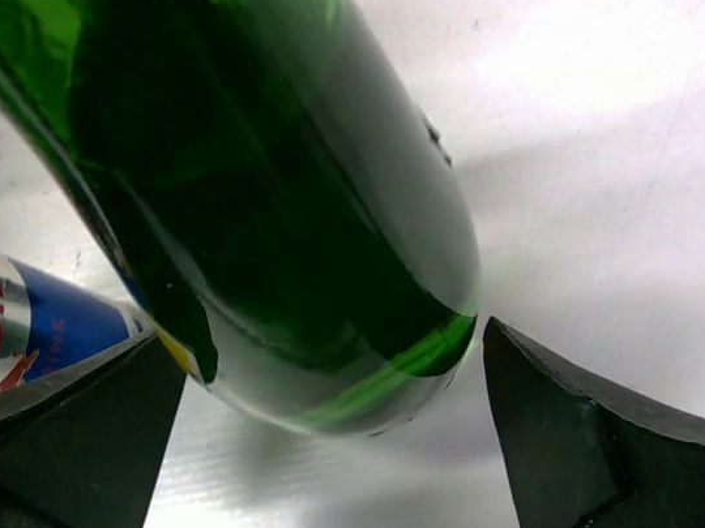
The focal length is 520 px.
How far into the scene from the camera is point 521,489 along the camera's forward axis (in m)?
0.116

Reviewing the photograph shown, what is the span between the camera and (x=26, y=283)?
14.4 centimetres

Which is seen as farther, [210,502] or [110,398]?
[210,502]

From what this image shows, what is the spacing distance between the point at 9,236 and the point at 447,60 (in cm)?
19.6

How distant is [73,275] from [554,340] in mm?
183

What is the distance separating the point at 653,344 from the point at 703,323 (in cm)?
1.8

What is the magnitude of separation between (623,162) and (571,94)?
0.111ft

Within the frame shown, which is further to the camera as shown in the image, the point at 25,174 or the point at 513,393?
the point at 25,174

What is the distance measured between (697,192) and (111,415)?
197mm

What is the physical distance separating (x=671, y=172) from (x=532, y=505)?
0.138 metres

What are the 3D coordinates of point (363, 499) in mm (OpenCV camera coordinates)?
(4, 77, 166)

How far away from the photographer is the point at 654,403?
0.087 m

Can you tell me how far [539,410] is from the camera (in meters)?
0.104

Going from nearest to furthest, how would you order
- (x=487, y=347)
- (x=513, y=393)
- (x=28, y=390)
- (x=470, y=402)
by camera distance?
1. (x=28, y=390)
2. (x=513, y=393)
3. (x=487, y=347)
4. (x=470, y=402)

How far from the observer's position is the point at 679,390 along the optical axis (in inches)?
6.42

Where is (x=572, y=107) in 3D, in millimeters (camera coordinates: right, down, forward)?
(85, -60, 198)

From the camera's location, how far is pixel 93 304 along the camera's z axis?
0.567ft

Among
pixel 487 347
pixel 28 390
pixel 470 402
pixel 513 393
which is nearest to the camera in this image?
pixel 28 390

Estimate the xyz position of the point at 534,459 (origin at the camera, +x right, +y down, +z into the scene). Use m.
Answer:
(0.038, 0.041, 0.106)

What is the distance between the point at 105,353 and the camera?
0.115 m

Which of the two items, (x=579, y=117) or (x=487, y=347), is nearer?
(x=487, y=347)

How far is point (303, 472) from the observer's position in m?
0.171

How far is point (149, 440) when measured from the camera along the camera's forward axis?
0.123m
